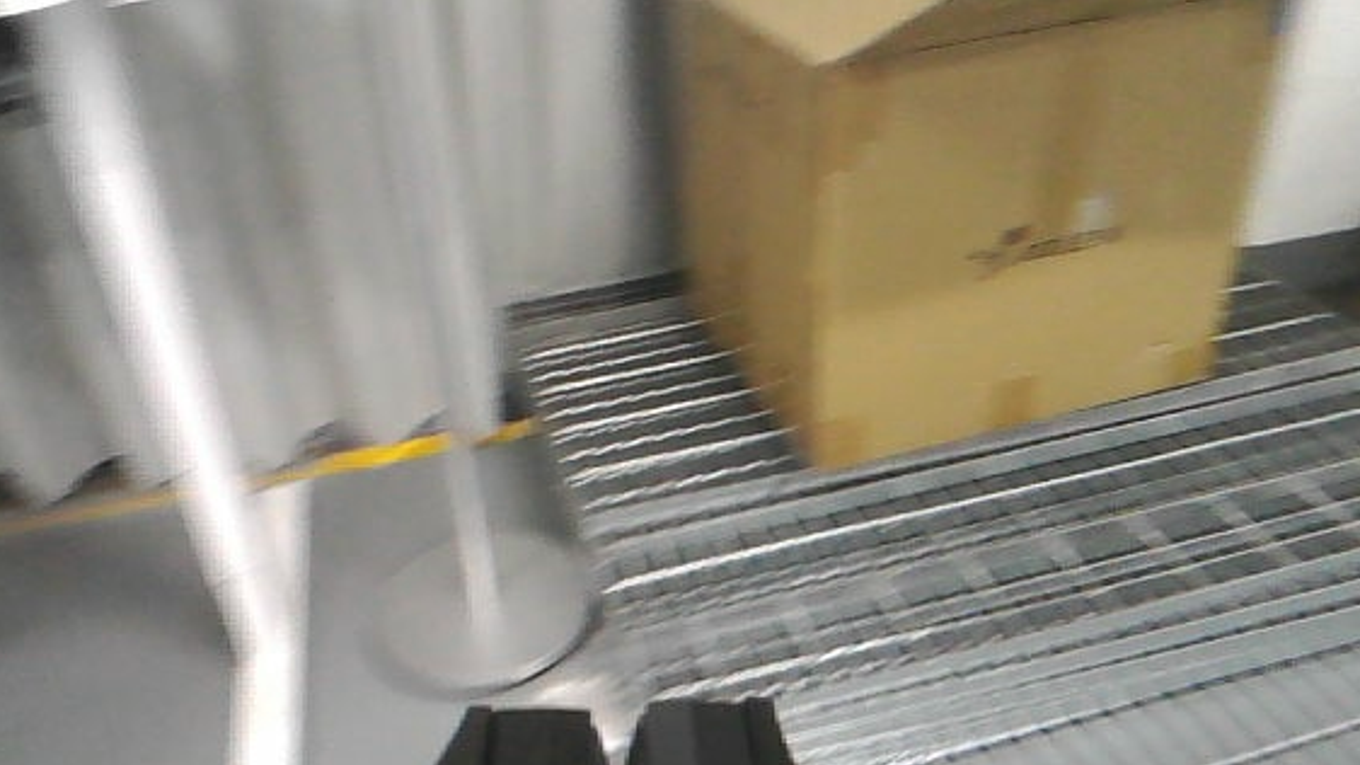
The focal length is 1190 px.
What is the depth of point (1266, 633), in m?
1.226
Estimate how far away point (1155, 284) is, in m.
1.254
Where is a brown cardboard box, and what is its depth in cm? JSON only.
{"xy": [969, 168], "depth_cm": 111.3}
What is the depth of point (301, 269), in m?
1.611
